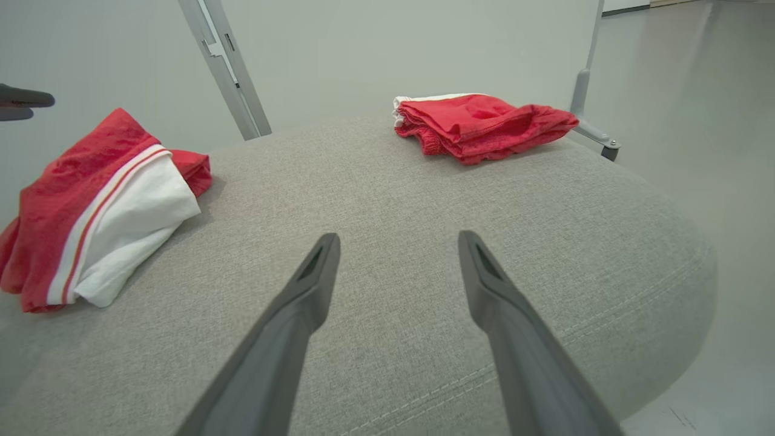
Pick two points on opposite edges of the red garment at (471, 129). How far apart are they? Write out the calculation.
Real size ≈ 20.1 cm
Edges: (401, 136), (577, 119)
Size in pixels = sqrt((577 - 401)^2 + (136 - 119)^2) = 177 px
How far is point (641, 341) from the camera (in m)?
0.209
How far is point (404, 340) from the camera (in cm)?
20.1
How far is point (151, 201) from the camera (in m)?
0.259
